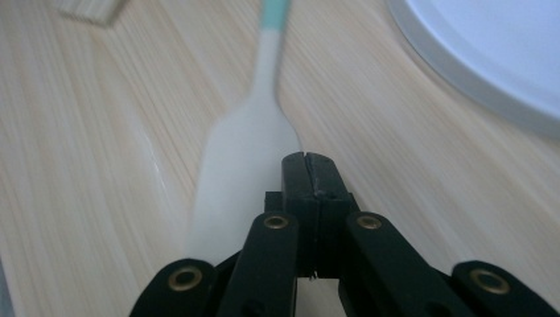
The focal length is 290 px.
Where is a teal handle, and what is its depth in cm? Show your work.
Location: (272, 23)
Edges: (263, 15), (285, 15)
Span in the image = 285 - 263 = 22 px
Physical span ≈ 1.1 cm
Distance = focal length · physical span / span in the image = 290 · 1.1 / 22 = 14.5 cm
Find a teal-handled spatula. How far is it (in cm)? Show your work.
Location: (254, 136)
Edges: (219, 121), (295, 151)
Span in the image = √((295 - 219)² + (151 - 121)²) = 82 px
Physical span ≈ 3.6 cm
Distance = focal length · physical span / span in the image = 290 · 3.6 / 82 = 12.7 cm
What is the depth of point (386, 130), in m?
0.12
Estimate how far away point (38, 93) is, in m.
0.14
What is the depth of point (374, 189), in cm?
11.4
